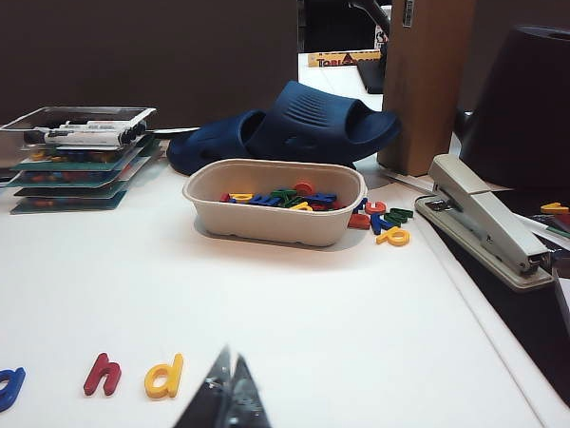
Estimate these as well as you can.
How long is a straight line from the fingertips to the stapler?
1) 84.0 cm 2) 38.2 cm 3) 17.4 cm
2
